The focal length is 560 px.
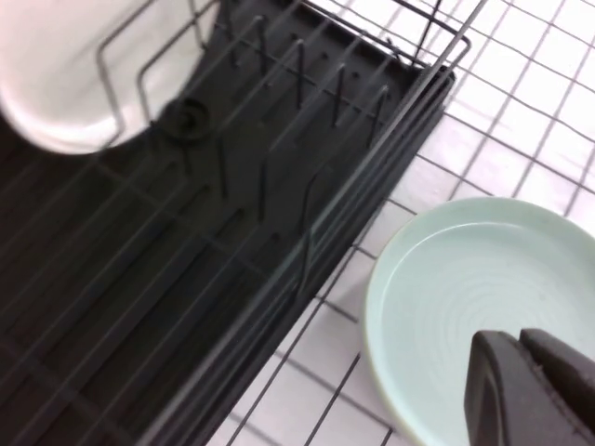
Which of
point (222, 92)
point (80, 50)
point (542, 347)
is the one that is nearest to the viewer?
point (542, 347)

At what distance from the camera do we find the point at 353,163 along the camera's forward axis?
44.6 cm

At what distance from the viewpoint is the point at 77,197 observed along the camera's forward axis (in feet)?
1.350

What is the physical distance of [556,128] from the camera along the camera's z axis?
1.651 feet

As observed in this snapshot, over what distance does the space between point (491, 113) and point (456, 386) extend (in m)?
0.256

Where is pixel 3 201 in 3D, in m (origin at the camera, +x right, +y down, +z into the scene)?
(-0.209, -0.019, 0.403)

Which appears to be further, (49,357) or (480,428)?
(49,357)

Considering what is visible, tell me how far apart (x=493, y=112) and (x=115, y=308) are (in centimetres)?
35.6

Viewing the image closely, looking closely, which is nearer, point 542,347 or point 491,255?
point 542,347

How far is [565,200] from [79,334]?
38.7 cm

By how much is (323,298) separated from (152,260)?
12.6 centimetres

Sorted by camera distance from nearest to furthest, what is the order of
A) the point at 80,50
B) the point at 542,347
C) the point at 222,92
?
the point at 542,347 < the point at 80,50 < the point at 222,92

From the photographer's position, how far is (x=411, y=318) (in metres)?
0.380

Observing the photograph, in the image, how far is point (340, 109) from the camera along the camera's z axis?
0.472 m

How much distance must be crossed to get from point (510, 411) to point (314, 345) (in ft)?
1.048

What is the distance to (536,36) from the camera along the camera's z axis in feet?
1.822

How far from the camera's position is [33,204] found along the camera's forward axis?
405 mm

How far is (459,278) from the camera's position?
396 millimetres

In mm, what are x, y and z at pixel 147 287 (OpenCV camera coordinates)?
(-103, 40, 385)

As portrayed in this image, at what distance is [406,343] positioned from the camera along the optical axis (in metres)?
0.372

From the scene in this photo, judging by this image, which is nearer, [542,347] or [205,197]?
[542,347]

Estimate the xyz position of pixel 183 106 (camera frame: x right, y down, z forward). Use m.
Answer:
(-0.092, -0.098, 0.452)

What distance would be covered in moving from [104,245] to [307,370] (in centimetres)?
16.6
